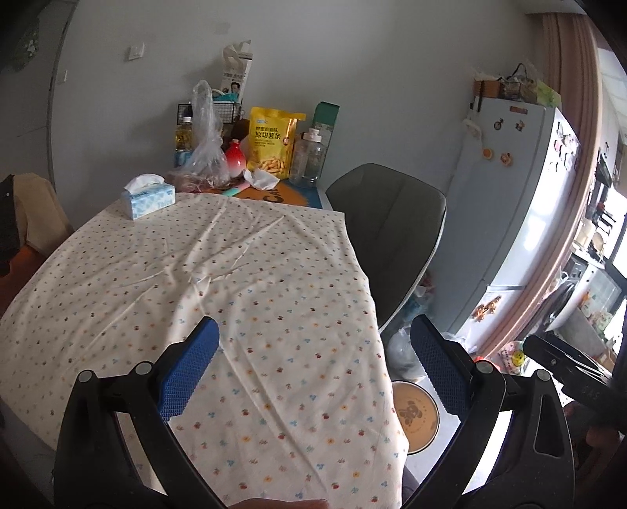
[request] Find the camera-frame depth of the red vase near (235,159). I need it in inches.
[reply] 31.1 inches
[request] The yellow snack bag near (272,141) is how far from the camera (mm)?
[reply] 825 millimeters
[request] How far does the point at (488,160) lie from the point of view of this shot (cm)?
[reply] 85.3 centimeters
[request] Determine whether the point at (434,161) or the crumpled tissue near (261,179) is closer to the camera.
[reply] The crumpled tissue near (261,179)
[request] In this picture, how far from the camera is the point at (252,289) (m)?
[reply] 0.381 meters
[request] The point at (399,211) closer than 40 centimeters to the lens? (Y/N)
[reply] N
